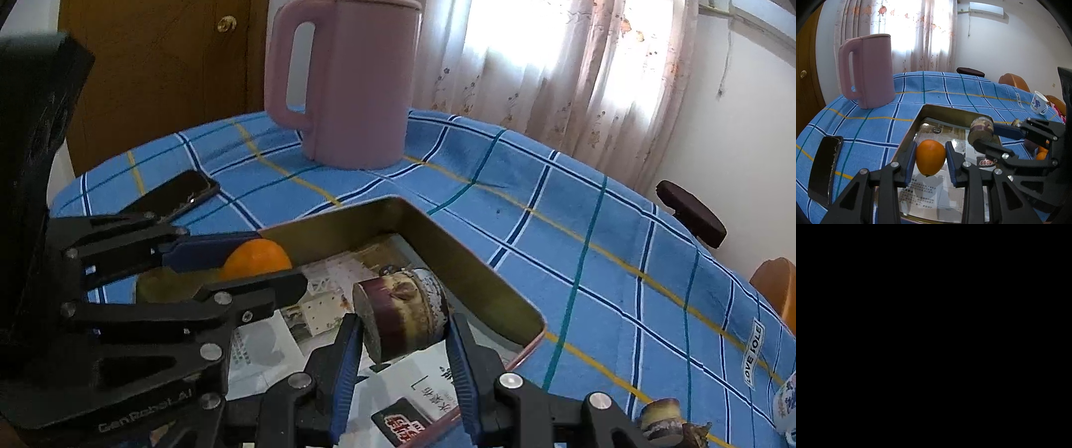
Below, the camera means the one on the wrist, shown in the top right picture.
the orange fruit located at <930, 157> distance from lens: 9.9 cm
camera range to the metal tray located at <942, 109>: 21.7 cm
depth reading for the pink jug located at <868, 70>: 22.1 cm
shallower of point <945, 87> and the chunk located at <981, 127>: the chunk located at <981, 127>
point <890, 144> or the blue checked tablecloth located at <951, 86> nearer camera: point <890, 144>
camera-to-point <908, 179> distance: 7.0 cm
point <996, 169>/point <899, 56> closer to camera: point <996, 169>
